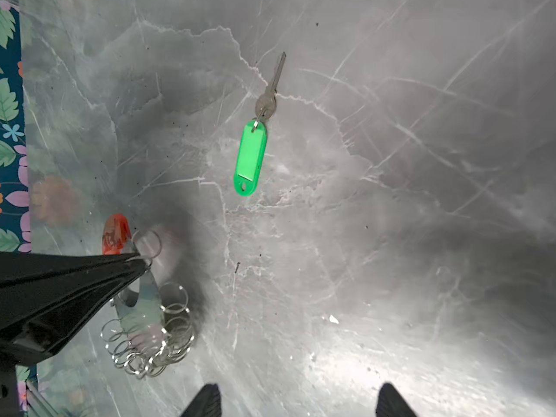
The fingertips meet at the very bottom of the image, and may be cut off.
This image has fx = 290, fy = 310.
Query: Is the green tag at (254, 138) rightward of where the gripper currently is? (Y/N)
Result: N
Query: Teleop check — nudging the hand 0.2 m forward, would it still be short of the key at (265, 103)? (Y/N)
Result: N
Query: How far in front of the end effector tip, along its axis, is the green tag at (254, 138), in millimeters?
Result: Roughly 139 mm.
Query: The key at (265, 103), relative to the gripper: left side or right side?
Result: Confirmed: left.
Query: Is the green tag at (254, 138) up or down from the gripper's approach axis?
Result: Move up.
